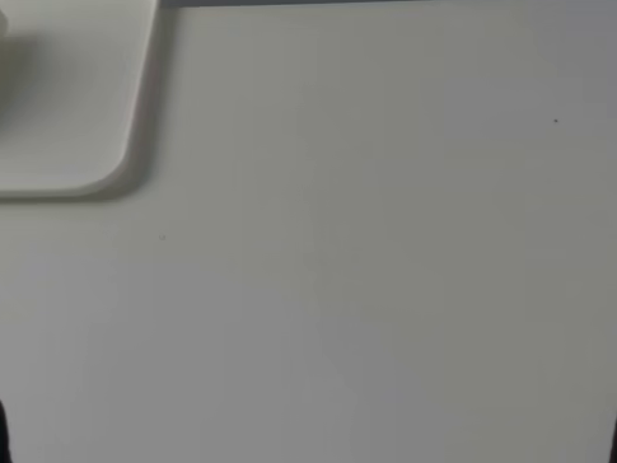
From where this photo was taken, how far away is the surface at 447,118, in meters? 0.541 m
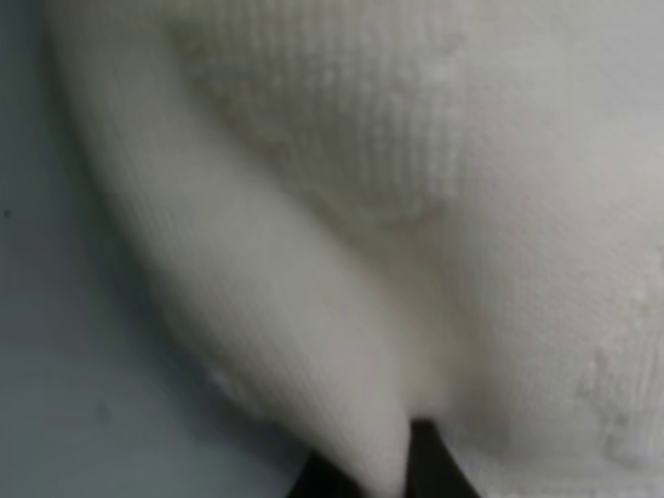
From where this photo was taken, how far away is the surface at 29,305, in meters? 0.114 m
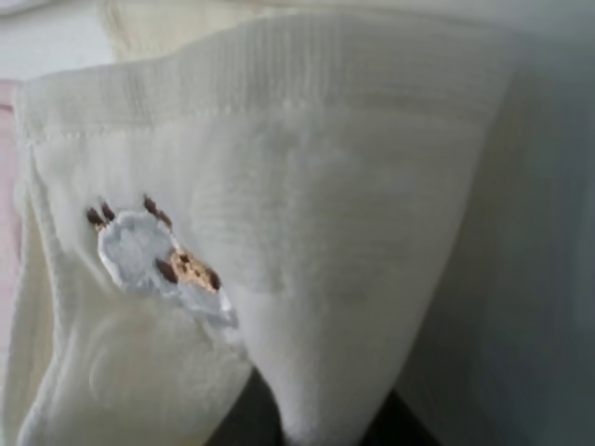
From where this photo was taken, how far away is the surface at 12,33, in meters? 0.206 m
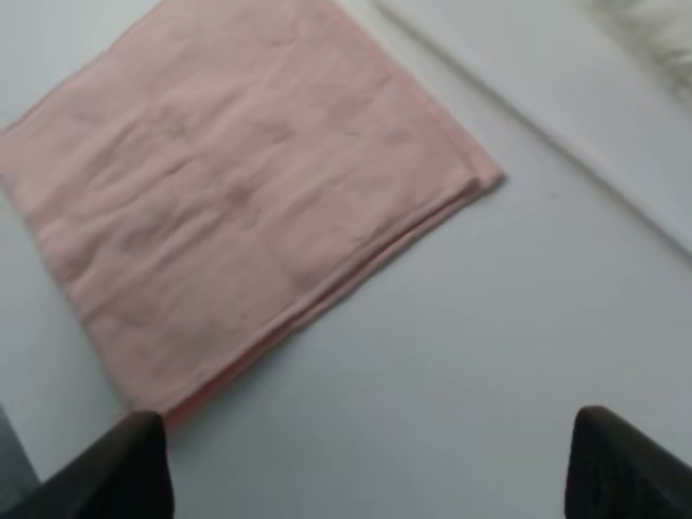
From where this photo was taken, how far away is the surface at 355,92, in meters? 0.350 m
